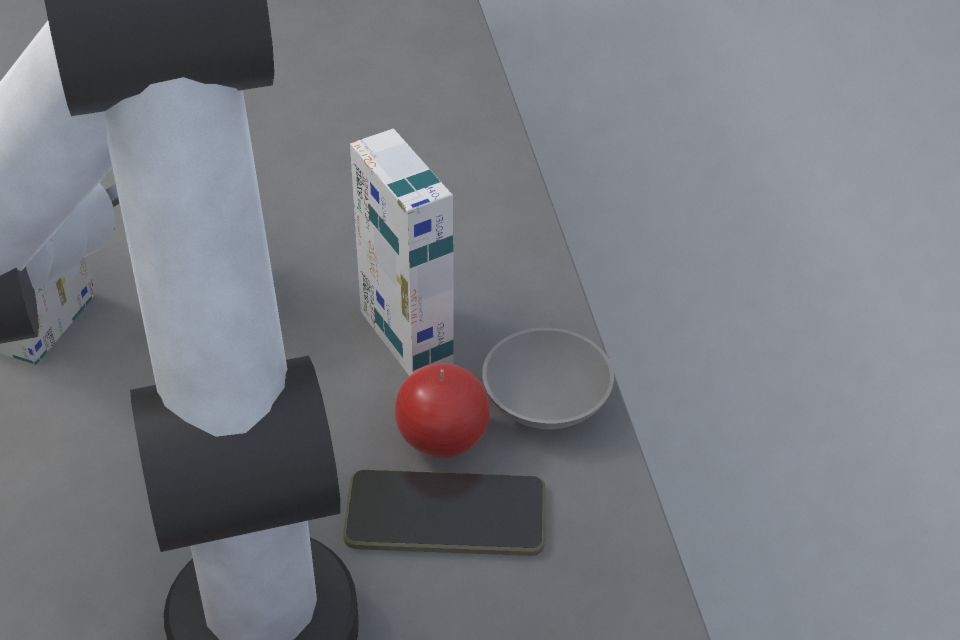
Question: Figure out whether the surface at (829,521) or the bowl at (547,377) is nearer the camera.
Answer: The bowl at (547,377).

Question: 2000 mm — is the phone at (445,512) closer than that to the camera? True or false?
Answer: True.

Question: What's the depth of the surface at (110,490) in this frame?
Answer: 1091 mm.

